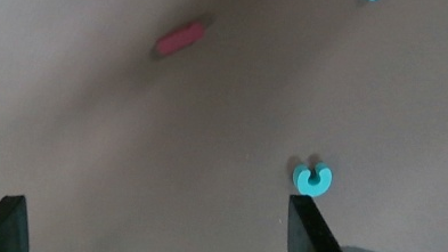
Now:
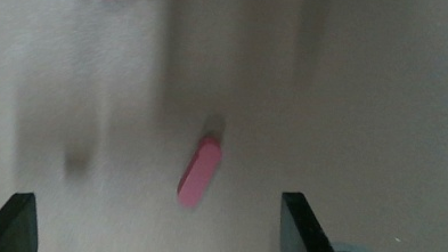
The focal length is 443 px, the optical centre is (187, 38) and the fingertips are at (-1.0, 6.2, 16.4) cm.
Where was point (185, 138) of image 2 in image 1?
[186, 13]
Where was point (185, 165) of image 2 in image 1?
[174, 28]
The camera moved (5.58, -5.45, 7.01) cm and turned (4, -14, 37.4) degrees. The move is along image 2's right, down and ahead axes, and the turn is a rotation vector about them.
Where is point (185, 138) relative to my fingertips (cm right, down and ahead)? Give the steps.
Match in image 1: (186, 13)
Lens distortion: small
With the camera's turn undone = (186, 13) rotated by (-4, 14, -37.4) degrees = (283, 13)
Disparity in y = 13 - 138 = -125 px
Pixels from centre = 13 - 38 = -25 px
Depth = (focal length × move down - pixels from centre × move ahead) / disparity = (443 × (-5.45) - (-25) × 7.01) / (-125) = (-2414.35 - (-175.25)) / (-125) = -2239.1 / (-125) = 17.9 cm
Right of the camera = (x - centre x) × depth / focal length = (185 - 187) × 17.9 / 443 = -0.1 cm
Down from the camera = (y - centre y) × depth / focal length = (138 - 38) × 17.9 / 443 = 4.0 cm
From the fingertips = (right, down, depth) - fingertips = (-0.1, 4.0, 17.9) - (-1.0, 6.2, 16.4) = (0.9, -2.2, 1.5) cm
Between the fingers? no
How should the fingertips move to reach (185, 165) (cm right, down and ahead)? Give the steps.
Match in image 1: (174, 28)
Lens distortion: small
With the camera's turn undone = (174, 28) rotated by (-4, 14, -37.4) degrees = (282, 32)
Disparity in y = 32 - 165 = -133 px
Pixels from centre = 32 - 38 = -6 px
Depth = (focal length × move down - pixels from centre × move ahead) / disparity = (443 × (-5.45) - (-6) × 7.01) / (-133) = (-2414.35 - (-42.06)) / (-133) = -2372.29 / (-133) = 17.8 cm
Right of the camera = (x - centre x) × depth / focal length = (185 - 187) × 17.8 / 443 = -0.1 cm
Down from the camera = (y - centre y) × depth / focal length = (165 - 38) × 17.8 / 443 = 5.1 cm
From the fingertips = (right, down, depth) - fingertips = (-0.1, 5.1, 17.8) - (-1.0, 6.2, 16.4) = (0.9, -1.1, 1.4) cm
Between the fingers? maybe
